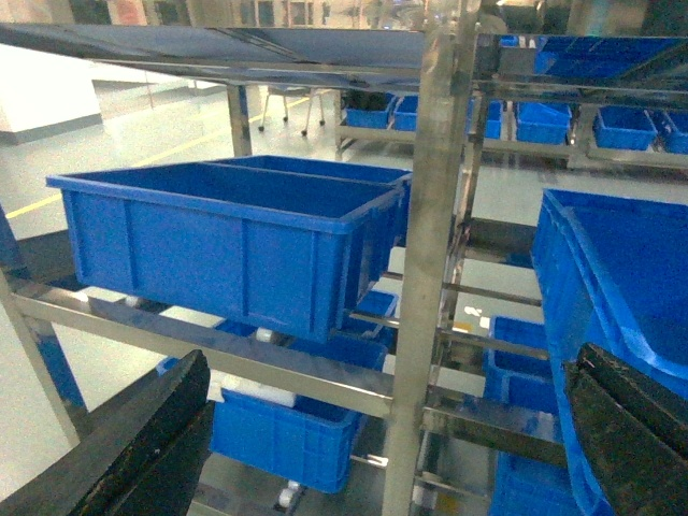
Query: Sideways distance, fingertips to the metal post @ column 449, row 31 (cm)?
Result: Roughly 6.0 cm right for the metal post @ column 449, row 31.
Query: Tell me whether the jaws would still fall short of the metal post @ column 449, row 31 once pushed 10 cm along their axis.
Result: yes
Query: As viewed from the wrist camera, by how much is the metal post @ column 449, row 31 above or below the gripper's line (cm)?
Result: You need 5.9 cm up.
